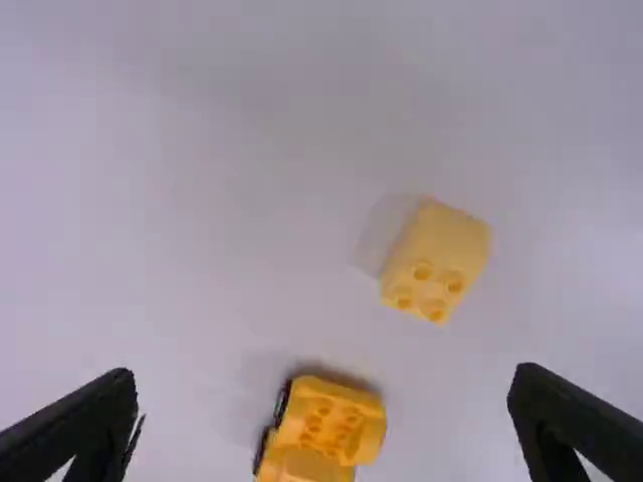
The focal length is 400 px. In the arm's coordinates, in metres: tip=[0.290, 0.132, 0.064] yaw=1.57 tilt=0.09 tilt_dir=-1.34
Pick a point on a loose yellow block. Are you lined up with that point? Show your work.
Loose yellow block: at (434, 263)
Going straight down, the gripper lands at: (345, 222)
Gap right in the picture: about 0.039 m
Gap up in the picture: about -0.009 m
Picture right, in the arm's axes = (cos(yaw), sin(yaw)) = (cos(1.57), sin(1.57)) = (0.001, 1.000)
Picture up, in the arm's axes = (-sin(yaw), cos(yaw)) = (-1.000, 0.001)
Move = gap right * picture right + gap up * picture up = 0.039 * (0.001, 1.000) + (-0.009) * (-1.000, 0.001) = (0.009, 0.039) m
New position = tip + move = (0.290, 0.132) + (0.009, 0.039) = (0.299, 0.171) m
Length of the move = sqrt(0.009^2 + 0.039^2) = 0.040 m
Lined up (within 0.02 m)? 0.040 >= 0.02, so no
